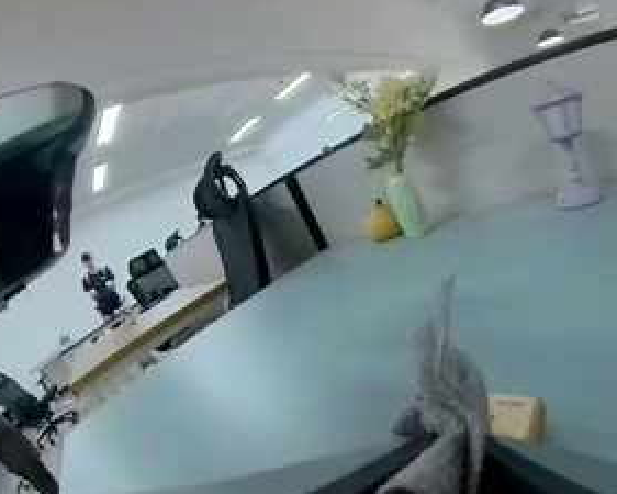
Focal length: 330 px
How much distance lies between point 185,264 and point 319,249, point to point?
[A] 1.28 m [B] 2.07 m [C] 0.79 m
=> A
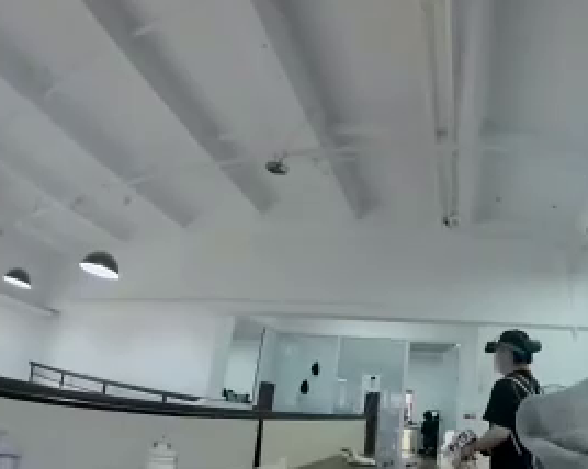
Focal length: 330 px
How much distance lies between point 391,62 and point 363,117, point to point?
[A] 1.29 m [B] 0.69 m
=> B
